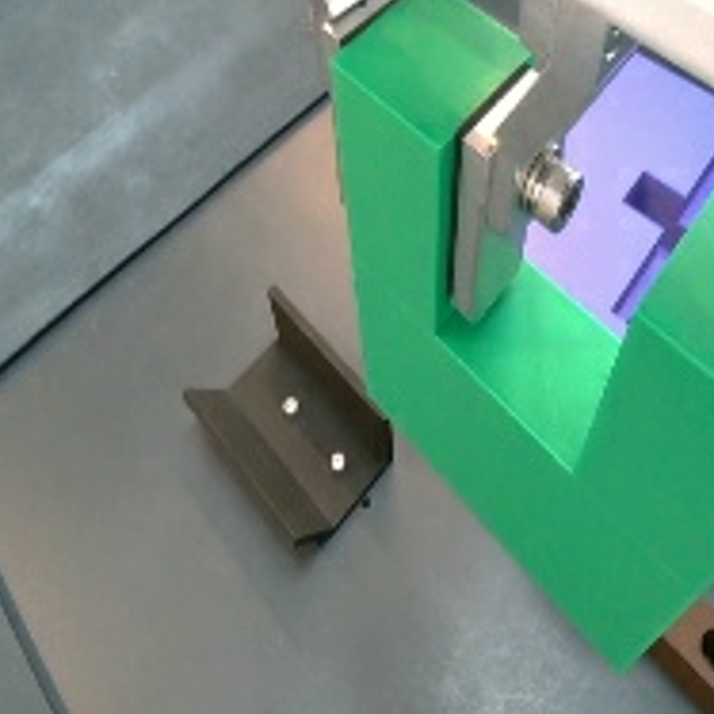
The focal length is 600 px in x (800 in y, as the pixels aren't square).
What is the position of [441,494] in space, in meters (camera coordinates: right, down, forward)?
(0.058, 0.071, 0.407)

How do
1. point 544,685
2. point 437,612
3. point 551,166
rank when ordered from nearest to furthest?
point 551,166 → point 544,685 → point 437,612

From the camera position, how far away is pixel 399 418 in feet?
0.623

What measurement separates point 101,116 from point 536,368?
19.00 inches

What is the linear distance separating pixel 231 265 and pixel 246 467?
17.4 centimetres

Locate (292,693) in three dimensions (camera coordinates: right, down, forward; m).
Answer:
(-0.039, 0.152, 0.361)

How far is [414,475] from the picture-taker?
415 millimetres

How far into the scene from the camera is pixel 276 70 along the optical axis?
58.1cm

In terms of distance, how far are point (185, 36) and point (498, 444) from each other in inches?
19.66

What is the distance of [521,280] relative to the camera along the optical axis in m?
0.153

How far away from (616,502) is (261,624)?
0.302 metres

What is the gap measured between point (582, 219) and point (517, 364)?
0.325 m

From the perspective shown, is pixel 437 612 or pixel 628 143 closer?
pixel 437 612

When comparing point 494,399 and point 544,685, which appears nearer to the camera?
point 494,399

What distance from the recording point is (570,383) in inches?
5.47

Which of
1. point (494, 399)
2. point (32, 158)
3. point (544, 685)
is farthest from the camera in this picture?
point (32, 158)

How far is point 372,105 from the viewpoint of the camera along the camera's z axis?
0.120 meters

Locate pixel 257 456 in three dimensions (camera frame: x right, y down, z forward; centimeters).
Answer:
(-6.6, 5.0, 40.7)

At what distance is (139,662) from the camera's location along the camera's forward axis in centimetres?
37.8

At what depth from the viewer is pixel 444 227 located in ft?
0.409

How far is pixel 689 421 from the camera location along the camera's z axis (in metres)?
0.094

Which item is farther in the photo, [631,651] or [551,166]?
[631,651]
